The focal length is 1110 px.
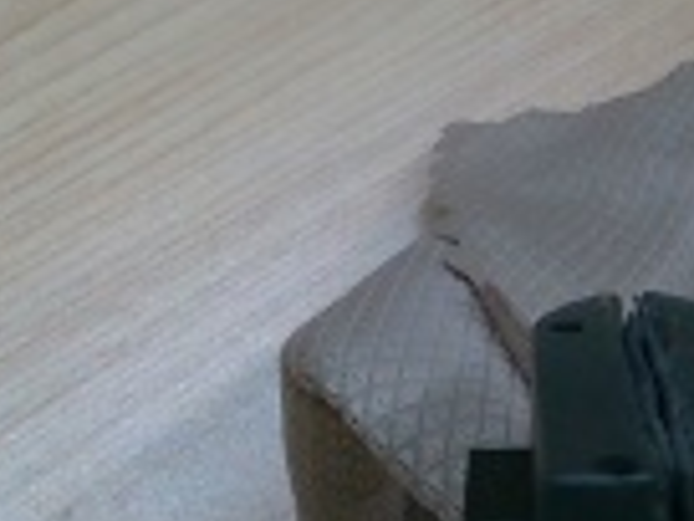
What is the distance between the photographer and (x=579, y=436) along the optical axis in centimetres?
8.0

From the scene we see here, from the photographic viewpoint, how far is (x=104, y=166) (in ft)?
0.640

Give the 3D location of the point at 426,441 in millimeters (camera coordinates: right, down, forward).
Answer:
(7, 15, 94)

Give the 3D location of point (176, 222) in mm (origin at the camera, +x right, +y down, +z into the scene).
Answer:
(-27, -6, 190)

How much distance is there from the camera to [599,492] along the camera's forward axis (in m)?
0.074

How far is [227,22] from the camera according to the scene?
216mm

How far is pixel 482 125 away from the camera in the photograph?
0.661ft

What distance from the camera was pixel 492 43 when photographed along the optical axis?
0.219m

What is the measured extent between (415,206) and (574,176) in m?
0.035

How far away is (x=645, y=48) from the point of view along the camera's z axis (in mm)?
222

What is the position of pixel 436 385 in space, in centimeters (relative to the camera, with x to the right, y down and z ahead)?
(0.8, 1.1, 9.6)

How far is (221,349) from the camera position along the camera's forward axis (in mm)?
177

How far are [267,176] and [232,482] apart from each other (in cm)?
5.7

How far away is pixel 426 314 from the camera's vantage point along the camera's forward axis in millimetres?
101
